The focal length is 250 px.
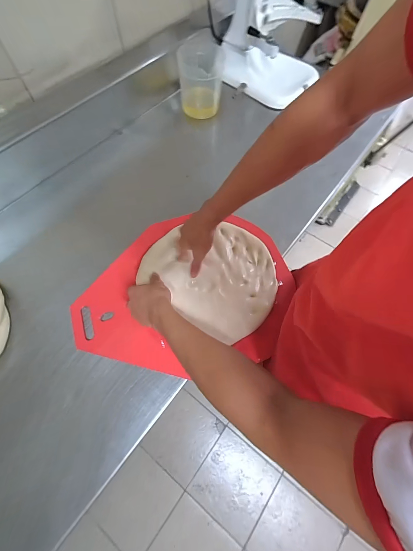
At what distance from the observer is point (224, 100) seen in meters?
0.89

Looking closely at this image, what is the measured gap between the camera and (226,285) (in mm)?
575

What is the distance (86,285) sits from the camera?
618mm

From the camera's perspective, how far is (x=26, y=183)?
2.174 feet

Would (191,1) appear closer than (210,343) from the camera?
No

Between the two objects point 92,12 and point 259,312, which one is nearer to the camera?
point 259,312

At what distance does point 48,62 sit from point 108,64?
152mm

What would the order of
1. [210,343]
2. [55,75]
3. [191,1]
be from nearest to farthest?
1. [210,343]
2. [55,75]
3. [191,1]

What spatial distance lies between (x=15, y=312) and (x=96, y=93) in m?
0.60

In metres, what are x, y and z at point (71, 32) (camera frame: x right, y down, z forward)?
(-0.322, -0.579, 0.608)

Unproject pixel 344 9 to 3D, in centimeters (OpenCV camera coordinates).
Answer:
(57.1, -109.6, 105.1)

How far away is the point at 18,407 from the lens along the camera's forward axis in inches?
19.00

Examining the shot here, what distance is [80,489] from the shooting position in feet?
1.35

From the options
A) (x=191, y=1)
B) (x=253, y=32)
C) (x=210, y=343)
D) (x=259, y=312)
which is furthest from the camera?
(x=191, y=1)

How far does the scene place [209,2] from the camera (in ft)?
2.77

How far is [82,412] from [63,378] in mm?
81

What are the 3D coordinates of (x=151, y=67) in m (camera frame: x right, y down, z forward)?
(-0.163, -0.618, 0.755)

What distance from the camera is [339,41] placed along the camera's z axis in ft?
3.66

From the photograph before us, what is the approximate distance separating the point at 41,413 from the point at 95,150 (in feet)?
2.27

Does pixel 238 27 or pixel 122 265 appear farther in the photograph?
pixel 238 27

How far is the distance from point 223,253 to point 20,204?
550mm

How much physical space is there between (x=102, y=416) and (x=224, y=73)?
41.16 inches

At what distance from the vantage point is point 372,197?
1771 millimetres
